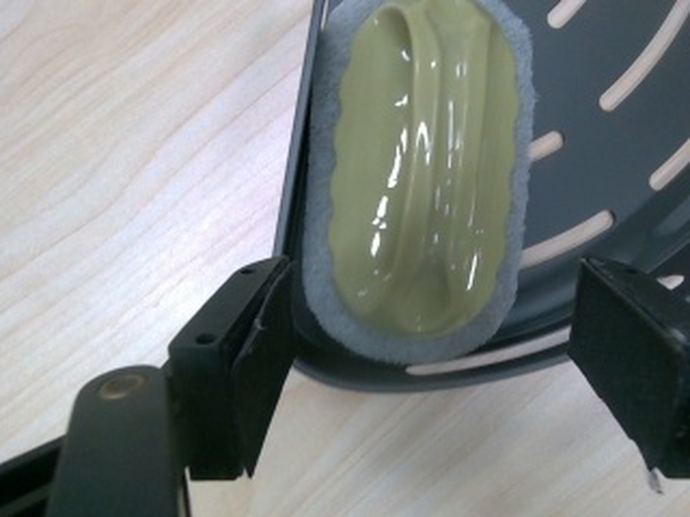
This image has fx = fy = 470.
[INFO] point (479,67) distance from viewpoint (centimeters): 14.3
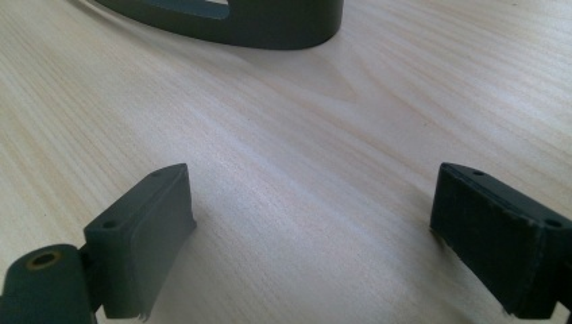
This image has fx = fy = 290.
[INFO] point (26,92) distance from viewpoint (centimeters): 17.7
